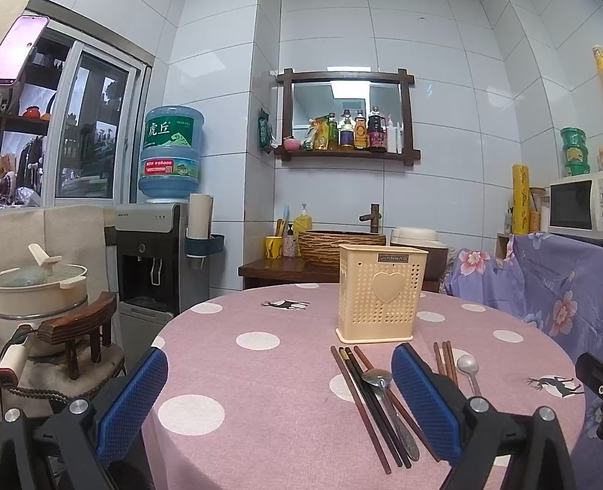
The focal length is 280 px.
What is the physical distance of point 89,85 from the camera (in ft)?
2.587

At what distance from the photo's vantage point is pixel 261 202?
137.0 centimetres

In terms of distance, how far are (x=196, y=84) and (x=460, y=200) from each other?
1.509 m

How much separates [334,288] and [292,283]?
0.317 meters

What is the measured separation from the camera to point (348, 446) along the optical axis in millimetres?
205

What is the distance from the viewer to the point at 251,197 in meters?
1.241

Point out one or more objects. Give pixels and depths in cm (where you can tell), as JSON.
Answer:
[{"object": "silver spoon", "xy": [470, 371], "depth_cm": 31.9}, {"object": "round pink dotted table", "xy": [261, 417], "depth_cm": 24.4}, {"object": "basin counter", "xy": [275, 270], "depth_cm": 110.2}, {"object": "cream perforated utensil holder", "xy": [381, 296], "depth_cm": 43.4}, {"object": "water dispenser", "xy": [163, 253]}, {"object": "stool", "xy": [78, 331], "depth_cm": 37.6}]

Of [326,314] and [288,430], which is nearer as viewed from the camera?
[288,430]

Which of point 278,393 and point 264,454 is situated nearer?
point 264,454

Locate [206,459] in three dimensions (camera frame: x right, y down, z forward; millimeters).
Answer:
(-78, 180, 174)

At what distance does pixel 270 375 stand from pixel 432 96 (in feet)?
5.441

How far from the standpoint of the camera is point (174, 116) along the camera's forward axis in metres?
0.952

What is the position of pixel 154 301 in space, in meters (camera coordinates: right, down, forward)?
(-0.598, 0.223, 1.012)

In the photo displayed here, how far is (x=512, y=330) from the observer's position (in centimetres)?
46.6

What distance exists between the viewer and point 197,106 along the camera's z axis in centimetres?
118.1

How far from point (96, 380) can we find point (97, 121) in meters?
1.079

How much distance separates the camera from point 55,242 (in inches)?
27.31

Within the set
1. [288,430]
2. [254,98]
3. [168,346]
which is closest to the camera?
[288,430]
